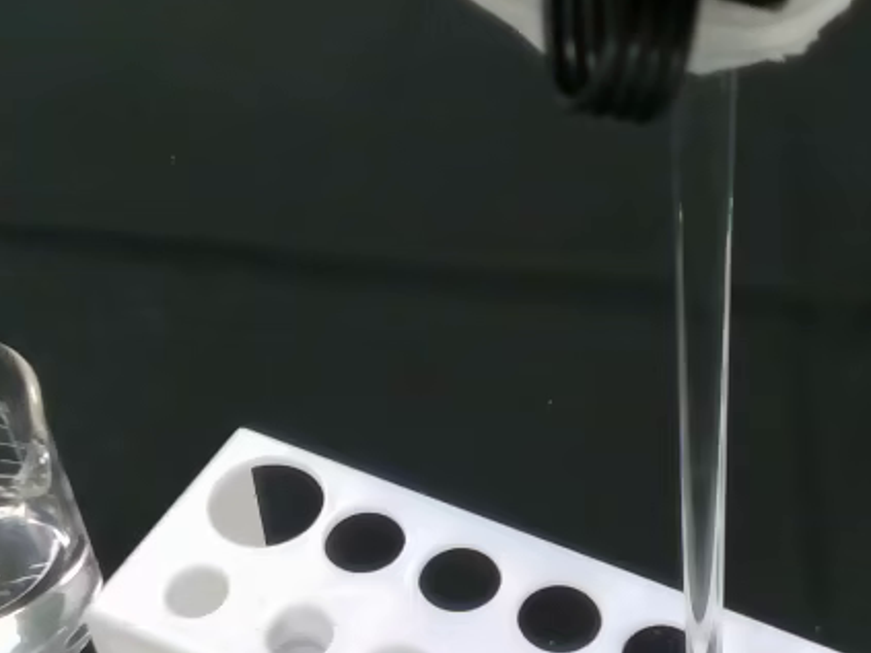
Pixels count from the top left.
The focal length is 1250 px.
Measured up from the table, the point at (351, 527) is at 81 millimetres.
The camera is 363 millimetres above the table.
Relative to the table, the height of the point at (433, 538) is 89 millimetres.
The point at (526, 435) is 0 millimetres above the table.
